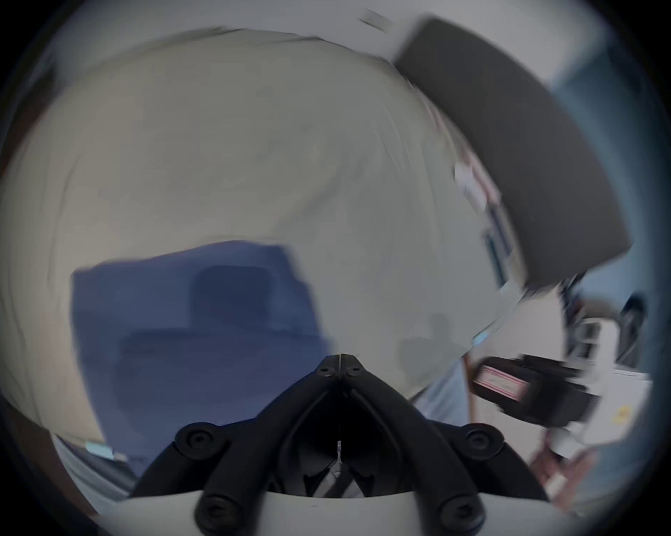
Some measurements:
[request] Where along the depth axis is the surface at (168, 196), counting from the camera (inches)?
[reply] 5.6 inches.
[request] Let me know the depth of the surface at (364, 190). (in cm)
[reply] I'd say 30.1 centimetres.
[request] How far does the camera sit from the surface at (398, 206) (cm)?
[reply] The depth is 34.5 centimetres.
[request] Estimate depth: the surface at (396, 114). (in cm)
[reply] Roughly 55.7 centimetres.
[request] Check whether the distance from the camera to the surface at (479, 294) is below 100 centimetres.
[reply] Yes.
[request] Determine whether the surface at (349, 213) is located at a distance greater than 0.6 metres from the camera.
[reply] No.
